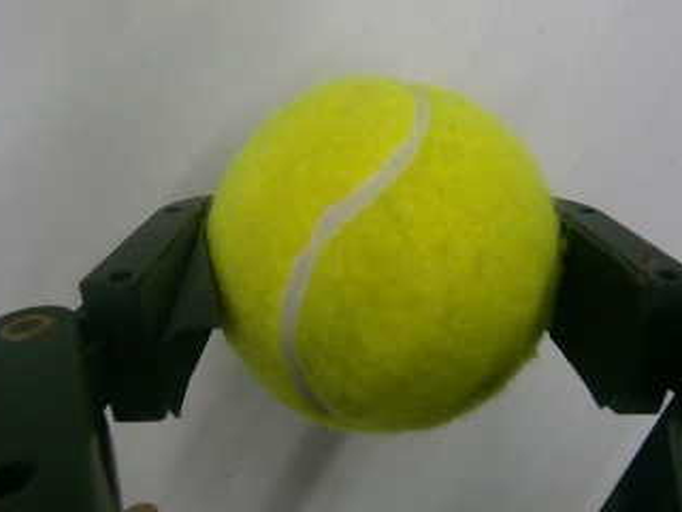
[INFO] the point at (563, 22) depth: 123 mm
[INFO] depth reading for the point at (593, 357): 85 mm
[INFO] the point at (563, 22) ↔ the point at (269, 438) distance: 141 mm
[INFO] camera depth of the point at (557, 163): 129 mm
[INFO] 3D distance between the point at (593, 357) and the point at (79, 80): 129 mm
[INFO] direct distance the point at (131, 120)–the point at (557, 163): 114 mm
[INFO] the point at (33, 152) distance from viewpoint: 113 mm
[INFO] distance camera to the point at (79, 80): 112 mm
